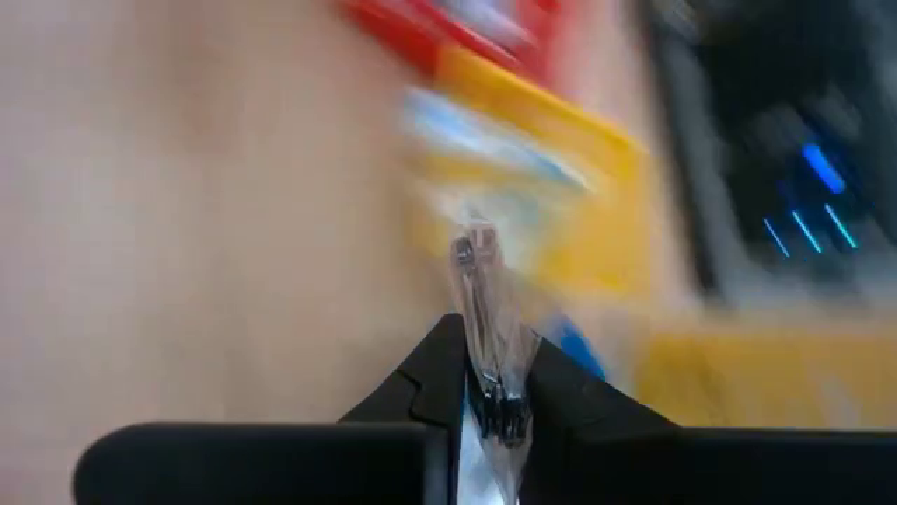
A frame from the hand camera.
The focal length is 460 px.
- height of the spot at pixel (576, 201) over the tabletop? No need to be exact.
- Measured up from the tabletop, the spot at pixel (576, 201) is at 4 cm.
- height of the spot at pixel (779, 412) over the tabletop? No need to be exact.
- The spot at pixel (779, 412) is 10 cm above the tabletop.
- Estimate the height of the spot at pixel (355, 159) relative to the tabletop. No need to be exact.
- The spot at pixel (355, 159) is 0 cm above the tabletop.
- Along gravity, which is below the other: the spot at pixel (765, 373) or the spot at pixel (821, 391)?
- The one that's lower is the spot at pixel (765, 373).
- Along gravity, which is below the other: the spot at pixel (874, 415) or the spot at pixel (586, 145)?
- Of the spot at pixel (874, 415) and the spot at pixel (586, 145), the spot at pixel (586, 145) is lower.
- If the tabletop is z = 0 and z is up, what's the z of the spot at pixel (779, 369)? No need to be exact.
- Measured up from the tabletop, the spot at pixel (779, 369) is at 10 cm.
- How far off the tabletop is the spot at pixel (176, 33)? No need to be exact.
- Measured up from the tabletop, the spot at pixel (176, 33) is at 0 cm.
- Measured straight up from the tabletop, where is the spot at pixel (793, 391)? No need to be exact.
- Measured up from the tabletop, the spot at pixel (793, 391) is at 11 cm.
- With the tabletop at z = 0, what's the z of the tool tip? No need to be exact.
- The tool tip's height over the tabletop is 14 cm.
